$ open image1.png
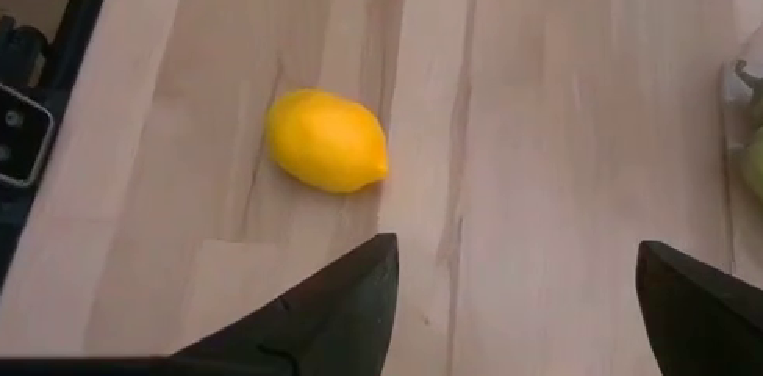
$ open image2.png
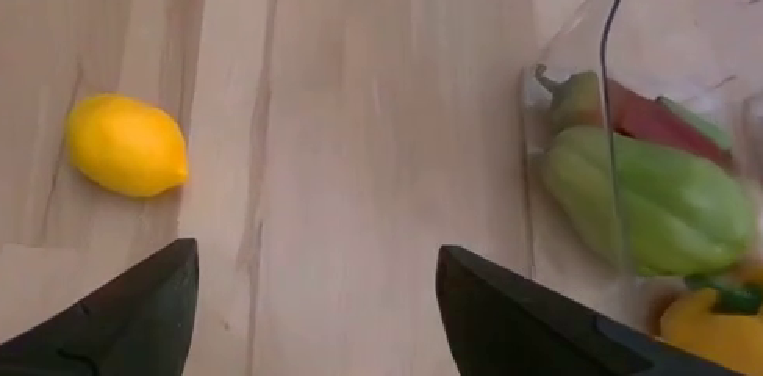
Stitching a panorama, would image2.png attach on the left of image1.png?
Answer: no
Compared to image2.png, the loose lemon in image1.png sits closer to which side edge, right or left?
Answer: right
